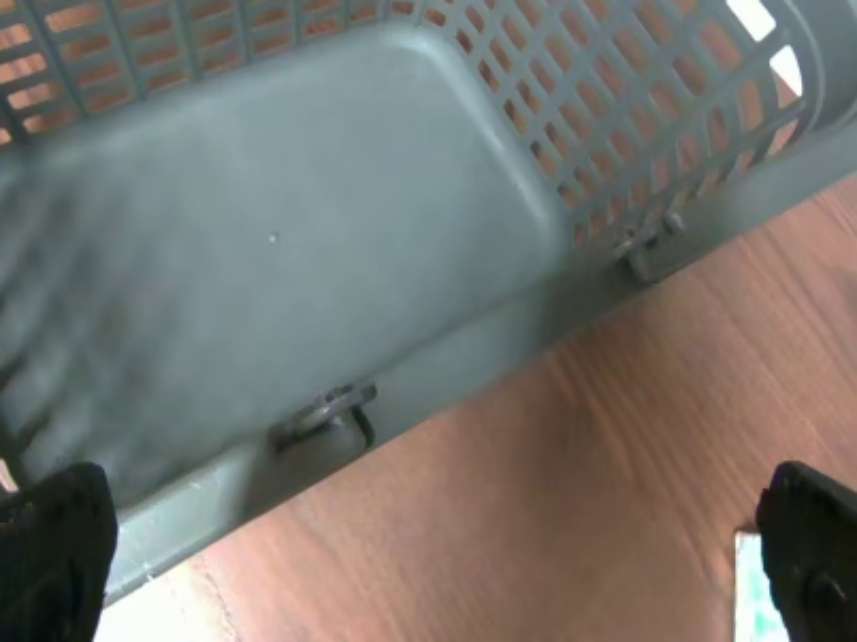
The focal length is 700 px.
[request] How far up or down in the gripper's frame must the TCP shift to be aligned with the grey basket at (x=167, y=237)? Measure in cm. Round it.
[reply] down: 11 centimeters
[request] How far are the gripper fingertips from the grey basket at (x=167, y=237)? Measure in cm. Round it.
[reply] 38 centimeters
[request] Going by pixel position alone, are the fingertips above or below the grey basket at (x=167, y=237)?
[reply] below
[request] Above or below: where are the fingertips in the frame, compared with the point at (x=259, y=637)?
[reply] above
